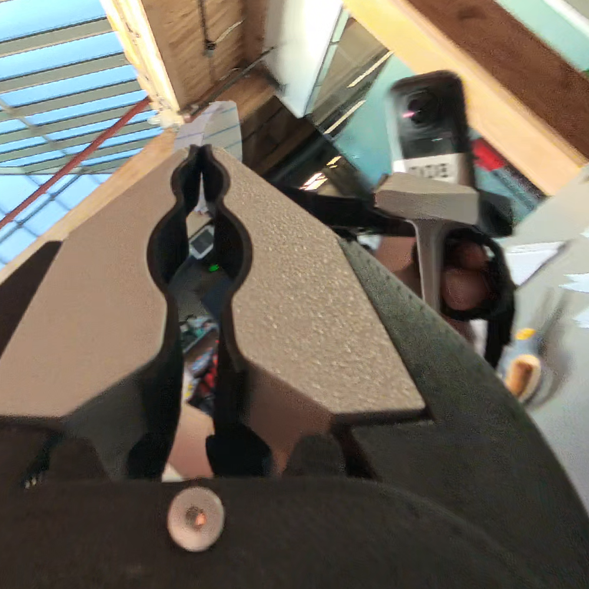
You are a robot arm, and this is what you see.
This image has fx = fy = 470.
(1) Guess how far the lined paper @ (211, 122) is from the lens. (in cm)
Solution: roughly 15.4 centimeters
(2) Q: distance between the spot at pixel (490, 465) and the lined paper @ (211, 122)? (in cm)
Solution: roughly 12.7 centimeters
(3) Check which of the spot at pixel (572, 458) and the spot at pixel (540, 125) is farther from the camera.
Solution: the spot at pixel (540, 125)
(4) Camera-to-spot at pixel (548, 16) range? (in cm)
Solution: roughly 251.6 centimeters
